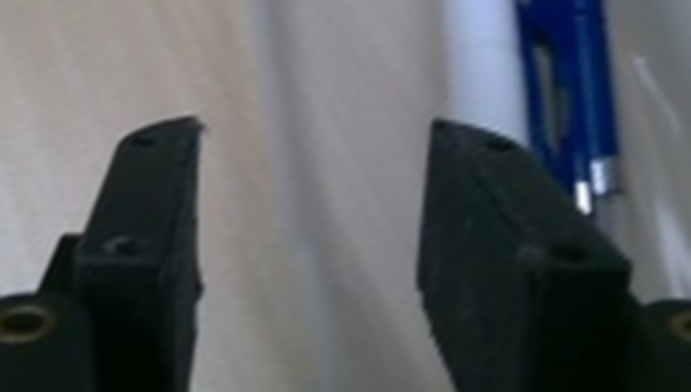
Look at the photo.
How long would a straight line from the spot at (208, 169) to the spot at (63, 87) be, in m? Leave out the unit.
0.036

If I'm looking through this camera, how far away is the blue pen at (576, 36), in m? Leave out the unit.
0.155

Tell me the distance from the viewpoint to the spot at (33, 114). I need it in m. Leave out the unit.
0.163

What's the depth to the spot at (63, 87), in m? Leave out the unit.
0.165

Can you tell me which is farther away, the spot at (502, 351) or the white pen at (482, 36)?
white pen at (482, 36)

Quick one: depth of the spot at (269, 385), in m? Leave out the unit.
0.147

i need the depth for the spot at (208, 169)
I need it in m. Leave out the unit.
0.159

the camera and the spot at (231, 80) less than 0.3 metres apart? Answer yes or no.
Yes

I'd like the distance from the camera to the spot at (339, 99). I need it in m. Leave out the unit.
0.164

